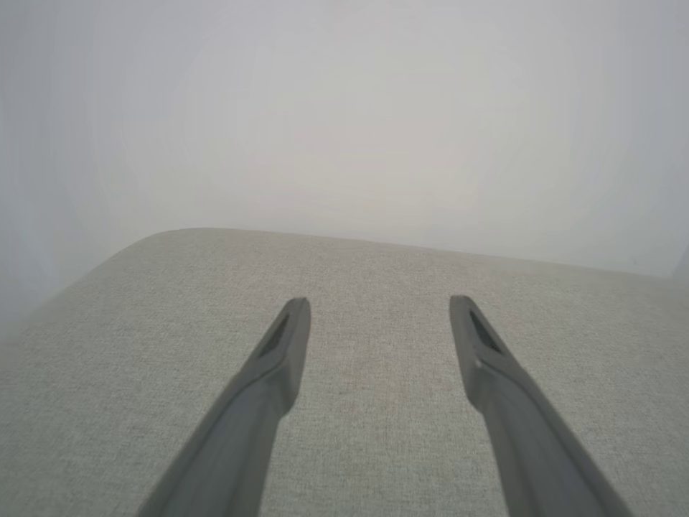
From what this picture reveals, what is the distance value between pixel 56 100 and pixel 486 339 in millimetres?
889

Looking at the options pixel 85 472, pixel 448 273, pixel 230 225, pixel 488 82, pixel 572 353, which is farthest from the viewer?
pixel 230 225

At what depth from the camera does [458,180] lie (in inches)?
26.09

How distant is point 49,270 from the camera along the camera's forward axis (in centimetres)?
88.0

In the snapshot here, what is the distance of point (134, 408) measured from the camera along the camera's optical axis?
25.1cm

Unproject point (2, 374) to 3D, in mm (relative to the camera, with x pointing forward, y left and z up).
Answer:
(285, 265, -90)

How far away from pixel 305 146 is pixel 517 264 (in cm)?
43.5

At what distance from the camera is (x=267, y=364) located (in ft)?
0.26

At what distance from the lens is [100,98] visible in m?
0.68

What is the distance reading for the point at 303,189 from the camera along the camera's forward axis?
71.2 centimetres

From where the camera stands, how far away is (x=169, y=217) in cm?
77.6

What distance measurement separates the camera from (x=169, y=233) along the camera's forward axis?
1.791 ft

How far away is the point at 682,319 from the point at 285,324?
0.50 m

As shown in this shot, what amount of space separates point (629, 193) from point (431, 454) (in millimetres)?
703

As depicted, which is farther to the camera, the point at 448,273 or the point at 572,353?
the point at 448,273

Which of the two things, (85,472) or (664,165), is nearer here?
(85,472)

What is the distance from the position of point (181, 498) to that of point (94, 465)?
0.22m

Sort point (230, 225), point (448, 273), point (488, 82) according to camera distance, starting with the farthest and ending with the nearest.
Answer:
point (230, 225) > point (488, 82) > point (448, 273)

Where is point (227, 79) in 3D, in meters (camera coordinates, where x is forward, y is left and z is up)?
(0.640, 0.200, 0.312)

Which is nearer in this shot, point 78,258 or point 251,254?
point 251,254

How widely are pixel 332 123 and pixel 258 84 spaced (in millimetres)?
142

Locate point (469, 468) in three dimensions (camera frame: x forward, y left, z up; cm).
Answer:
(21.0, -8.0, -13.6)

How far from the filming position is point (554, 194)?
0.65 meters
